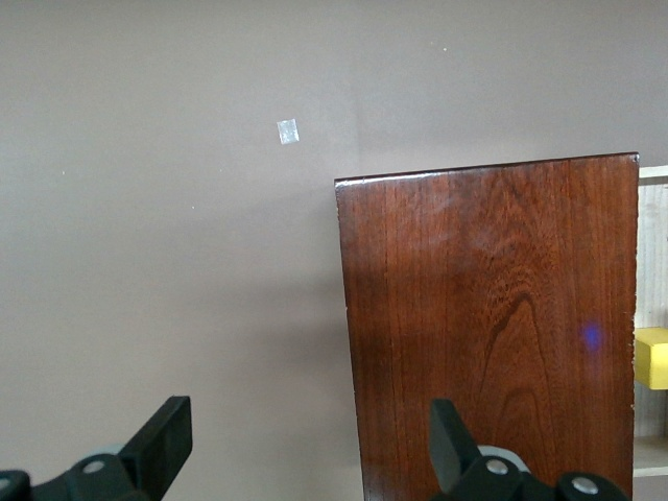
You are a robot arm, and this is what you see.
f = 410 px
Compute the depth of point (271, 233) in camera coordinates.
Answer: 0.561m
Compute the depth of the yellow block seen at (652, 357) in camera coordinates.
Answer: 0.410m
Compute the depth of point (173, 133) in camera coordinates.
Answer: 0.540m
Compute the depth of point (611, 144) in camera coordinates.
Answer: 0.537m
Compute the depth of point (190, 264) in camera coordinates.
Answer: 0.569m
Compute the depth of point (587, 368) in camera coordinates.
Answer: 0.362m
